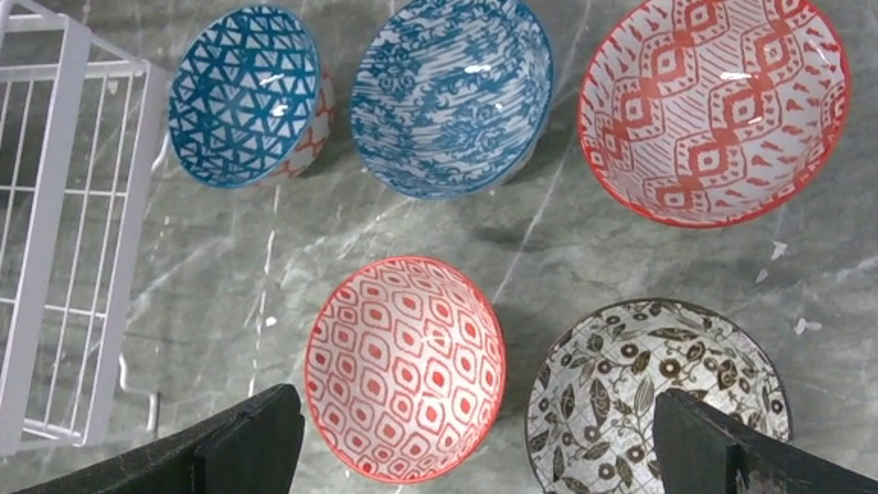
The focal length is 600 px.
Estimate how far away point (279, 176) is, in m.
0.364
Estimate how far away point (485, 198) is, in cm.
36.6
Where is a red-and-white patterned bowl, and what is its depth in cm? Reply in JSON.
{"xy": [717, 92], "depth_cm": 31.3}
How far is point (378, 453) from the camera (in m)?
0.328
